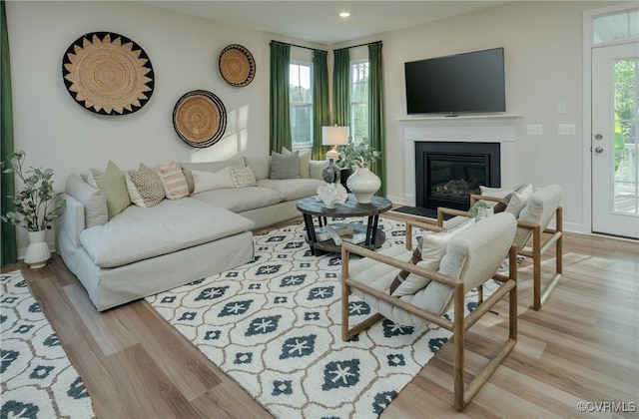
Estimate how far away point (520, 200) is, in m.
2.637
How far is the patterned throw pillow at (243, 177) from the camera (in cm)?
491.0
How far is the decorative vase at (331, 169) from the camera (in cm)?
392.4
